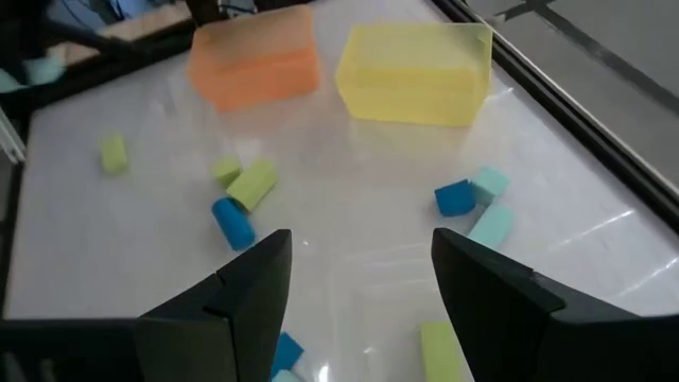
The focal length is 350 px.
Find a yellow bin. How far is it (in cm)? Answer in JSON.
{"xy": [414, 72], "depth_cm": 50.5}
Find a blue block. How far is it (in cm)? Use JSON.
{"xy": [456, 201], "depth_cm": 37.7}
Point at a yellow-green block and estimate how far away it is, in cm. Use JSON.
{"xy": [250, 186], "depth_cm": 42.0}
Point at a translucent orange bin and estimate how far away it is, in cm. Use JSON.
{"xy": [258, 41], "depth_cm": 55.9}
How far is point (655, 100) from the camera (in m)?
1.437
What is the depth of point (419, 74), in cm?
50.4
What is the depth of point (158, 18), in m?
0.690
